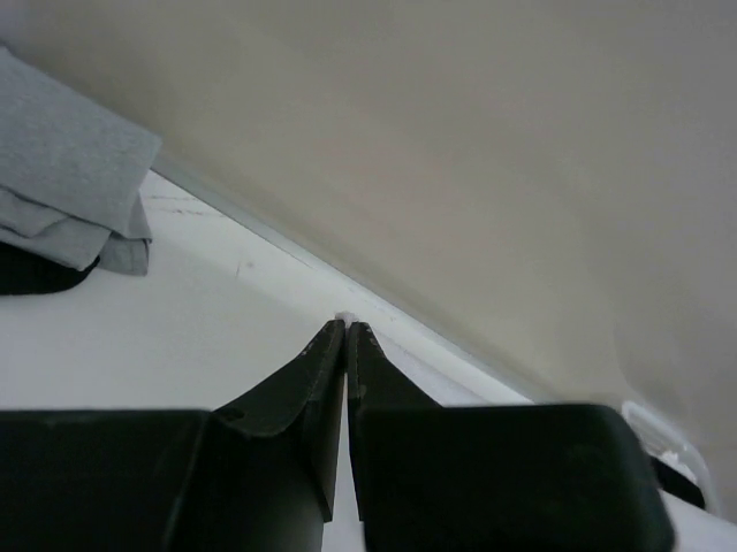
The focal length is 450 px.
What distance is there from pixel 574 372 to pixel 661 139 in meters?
0.422

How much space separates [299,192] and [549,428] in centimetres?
53.3

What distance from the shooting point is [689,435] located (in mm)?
782

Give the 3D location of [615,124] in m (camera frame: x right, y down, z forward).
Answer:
(0.227, -0.140, 0.395)

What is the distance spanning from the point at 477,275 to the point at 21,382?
49.4cm

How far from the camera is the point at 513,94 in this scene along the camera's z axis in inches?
15.59

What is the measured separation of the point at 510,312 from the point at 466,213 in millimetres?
193

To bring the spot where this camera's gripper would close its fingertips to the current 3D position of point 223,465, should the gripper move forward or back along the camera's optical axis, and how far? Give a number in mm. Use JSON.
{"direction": "back", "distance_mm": 110}

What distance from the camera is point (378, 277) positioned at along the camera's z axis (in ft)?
2.087

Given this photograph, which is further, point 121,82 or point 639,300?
point 639,300

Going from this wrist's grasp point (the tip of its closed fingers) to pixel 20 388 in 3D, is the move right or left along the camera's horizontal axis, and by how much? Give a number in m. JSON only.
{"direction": "left", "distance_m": 0.273}

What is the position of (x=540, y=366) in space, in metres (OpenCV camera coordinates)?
(0.291, 0.135, 0.721)

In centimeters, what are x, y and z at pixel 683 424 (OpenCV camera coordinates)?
(55.6, 24.5, 76.2)

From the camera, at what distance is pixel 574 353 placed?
67.3cm

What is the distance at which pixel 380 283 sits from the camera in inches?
25.24

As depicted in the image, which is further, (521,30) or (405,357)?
(405,357)

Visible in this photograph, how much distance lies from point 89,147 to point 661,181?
551 mm

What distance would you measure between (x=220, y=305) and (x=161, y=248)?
87 millimetres

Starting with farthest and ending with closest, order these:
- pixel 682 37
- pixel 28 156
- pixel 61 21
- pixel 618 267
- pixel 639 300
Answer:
pixel 639 300 → pixel 618 267 → pixel 61 21 → pixel 28 156 → pixel 682 37

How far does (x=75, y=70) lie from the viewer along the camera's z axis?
1.583ft

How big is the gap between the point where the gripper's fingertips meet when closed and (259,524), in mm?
99

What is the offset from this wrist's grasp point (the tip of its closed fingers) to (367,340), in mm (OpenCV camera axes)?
(7, -1, -29)

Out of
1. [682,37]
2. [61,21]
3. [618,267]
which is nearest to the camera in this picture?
[682,37]

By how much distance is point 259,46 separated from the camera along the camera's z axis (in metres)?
0.416

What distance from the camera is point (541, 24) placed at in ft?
1.146

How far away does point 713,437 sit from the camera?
2.525ft

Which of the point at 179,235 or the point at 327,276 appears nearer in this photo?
the point at 179,235
